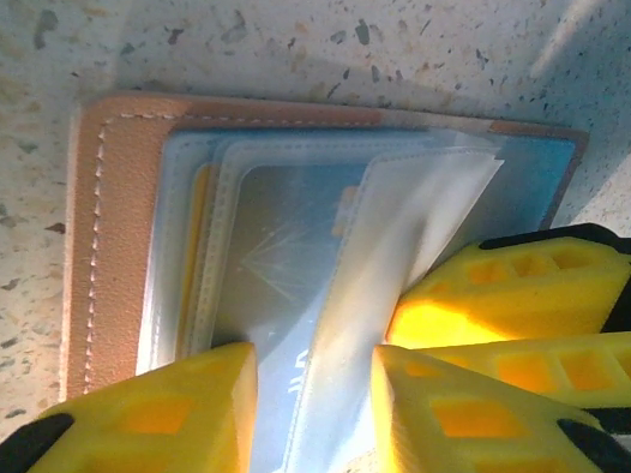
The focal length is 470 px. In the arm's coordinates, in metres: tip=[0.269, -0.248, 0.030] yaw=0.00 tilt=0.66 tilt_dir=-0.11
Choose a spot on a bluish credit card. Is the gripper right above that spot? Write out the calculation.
Bluish credit card: pixel (272, 258)
Where the gripper would land: (288, 341)
Error right in the image ≈ -0.003 m
Error up in the image ≈ 0.023 m
Image right, in the arm's axes = (cos(yaw), sin(yaw)) = (cos(0.00), sin(0.00)) = (1.000, 0.000)
Image up, in the arm's axes = (-sin(yaw), cos(yaw)) = (0.000, 1.000)
Move = error right × image right + error up × image up = -0.003 × (1.000, 0.000) + 0.023 × (0.000, 1.000) = (-0.003, 0.023) m
Target = tip + move = (0.269, -0.248) + (-0.003, 0.023) = (0.266, -0.225) m
Distance to move = √((-0.003)² + 0.023²) = 0.023 m
Lined up (within 0.02 m)? 0.023 ≥ 0.02, so no
